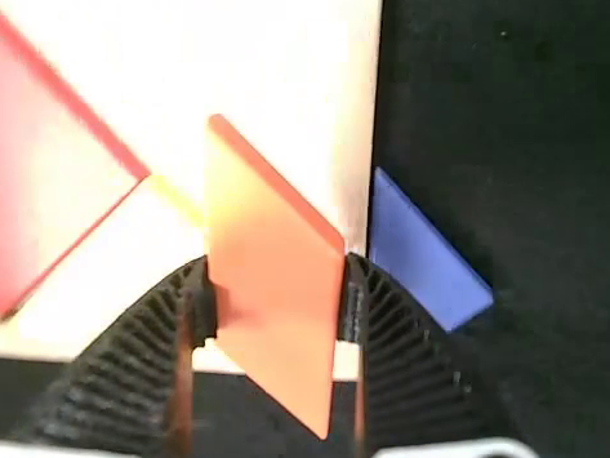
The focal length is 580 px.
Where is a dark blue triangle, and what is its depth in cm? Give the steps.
Location: (408, 248)
Edges: (372, 210), (470, 317)
Span in the image = sqrt((470 - 372)^2 + (317 - 210)^2) = 145 px
True span ≈ 4.0 cm
Distance from the camera = focal length * true span / span in the image = 580 * 4.0 / 145 = 16.0 cm
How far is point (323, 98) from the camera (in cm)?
14.8
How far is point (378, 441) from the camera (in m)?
0.083
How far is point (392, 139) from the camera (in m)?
0.152
